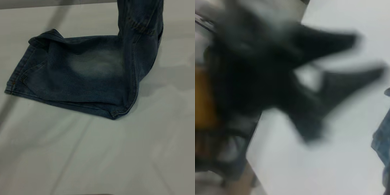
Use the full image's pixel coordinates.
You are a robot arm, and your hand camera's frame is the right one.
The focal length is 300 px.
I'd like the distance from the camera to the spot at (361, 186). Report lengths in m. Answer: 0.480 m
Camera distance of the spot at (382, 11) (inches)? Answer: 23.9 in
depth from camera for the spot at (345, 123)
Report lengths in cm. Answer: 57.2 cm
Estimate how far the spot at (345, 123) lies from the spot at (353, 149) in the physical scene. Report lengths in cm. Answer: 6.1 cm
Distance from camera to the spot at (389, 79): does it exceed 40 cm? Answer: Yes
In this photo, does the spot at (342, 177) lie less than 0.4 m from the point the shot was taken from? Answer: No
